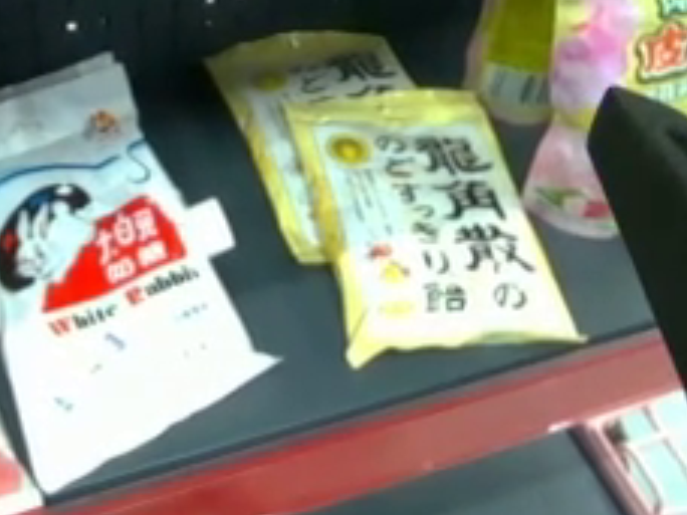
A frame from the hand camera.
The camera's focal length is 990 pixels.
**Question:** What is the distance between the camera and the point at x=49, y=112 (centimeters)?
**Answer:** Approximately 57.0 cm.

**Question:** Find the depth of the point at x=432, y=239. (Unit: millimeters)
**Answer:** The depth is 598 mm.

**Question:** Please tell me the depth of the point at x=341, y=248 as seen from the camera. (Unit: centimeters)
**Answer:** 58.5 cm or so.

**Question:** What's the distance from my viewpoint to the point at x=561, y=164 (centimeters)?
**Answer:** It's roughly 62.5 cm from the lens.

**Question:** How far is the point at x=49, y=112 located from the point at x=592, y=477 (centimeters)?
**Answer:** It's about 66.3 cm.

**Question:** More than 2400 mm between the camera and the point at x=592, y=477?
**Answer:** No

